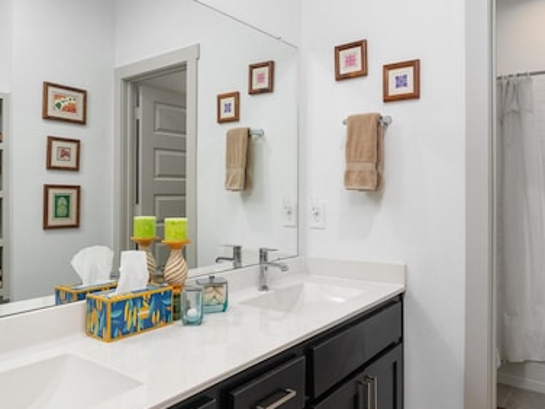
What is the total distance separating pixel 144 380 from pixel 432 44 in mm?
1662

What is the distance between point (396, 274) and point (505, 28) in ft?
6.91

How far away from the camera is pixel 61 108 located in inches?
53.1

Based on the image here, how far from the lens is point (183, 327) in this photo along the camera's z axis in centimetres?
138

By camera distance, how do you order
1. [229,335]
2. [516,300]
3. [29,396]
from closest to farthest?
[29,396] → [229,335] → [516,300]

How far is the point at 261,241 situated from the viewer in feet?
6.84

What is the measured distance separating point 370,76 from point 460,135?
1.65 feet

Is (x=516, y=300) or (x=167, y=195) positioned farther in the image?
(x=516, y=300)

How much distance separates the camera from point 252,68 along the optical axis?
2.05 meters

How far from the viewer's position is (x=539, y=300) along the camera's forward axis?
2604mm

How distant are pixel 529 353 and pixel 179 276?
2.22 meters

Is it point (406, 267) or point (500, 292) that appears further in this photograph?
point (500, 292)

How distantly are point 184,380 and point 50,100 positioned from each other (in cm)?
88

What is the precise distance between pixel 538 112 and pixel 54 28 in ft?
10.2

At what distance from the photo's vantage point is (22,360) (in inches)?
44.3

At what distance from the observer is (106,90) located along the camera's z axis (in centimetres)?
146

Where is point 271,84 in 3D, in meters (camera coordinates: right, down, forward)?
(0.00, -0.57, 2.12)

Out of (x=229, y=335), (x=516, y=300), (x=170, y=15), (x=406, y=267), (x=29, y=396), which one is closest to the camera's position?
(x=29, y=396)

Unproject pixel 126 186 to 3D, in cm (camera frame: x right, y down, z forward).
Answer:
(-48, -6, 150)

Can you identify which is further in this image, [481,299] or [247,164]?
[247,164]

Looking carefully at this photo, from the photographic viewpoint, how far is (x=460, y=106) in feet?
5.81

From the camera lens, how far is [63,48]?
136 centimetres

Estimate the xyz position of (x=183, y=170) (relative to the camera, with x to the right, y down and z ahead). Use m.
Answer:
(-0.34, -0.13, 1.74)
